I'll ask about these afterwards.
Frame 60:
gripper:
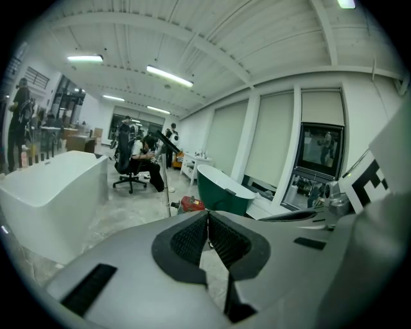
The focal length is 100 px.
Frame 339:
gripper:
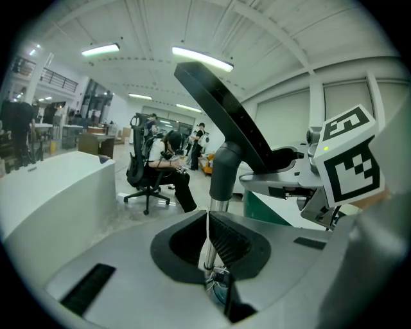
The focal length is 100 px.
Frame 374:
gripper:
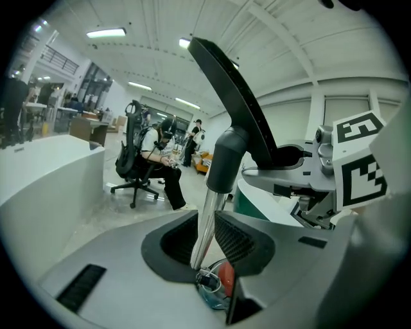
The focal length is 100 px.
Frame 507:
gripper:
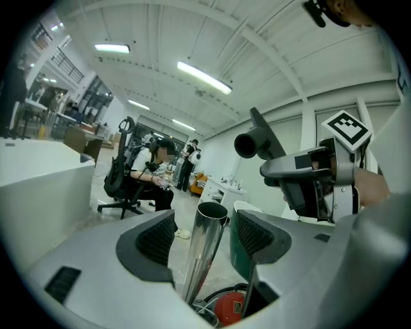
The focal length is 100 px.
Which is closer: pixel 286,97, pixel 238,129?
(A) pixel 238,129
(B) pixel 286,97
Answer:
B
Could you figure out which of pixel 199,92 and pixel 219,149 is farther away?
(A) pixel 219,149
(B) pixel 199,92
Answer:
A
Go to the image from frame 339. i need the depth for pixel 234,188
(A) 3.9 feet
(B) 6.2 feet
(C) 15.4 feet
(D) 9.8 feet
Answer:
B
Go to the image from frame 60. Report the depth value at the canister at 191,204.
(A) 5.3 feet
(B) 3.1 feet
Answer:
B
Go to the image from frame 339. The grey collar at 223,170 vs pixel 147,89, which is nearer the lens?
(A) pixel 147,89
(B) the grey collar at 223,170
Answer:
B
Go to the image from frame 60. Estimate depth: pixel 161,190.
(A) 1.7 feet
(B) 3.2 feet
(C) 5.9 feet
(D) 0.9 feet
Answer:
C
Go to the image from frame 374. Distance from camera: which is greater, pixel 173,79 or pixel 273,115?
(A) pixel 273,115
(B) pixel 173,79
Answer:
B
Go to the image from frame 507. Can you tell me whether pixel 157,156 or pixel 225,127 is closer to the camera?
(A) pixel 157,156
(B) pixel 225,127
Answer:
A
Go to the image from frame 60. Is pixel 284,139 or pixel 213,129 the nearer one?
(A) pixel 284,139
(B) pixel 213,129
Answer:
A
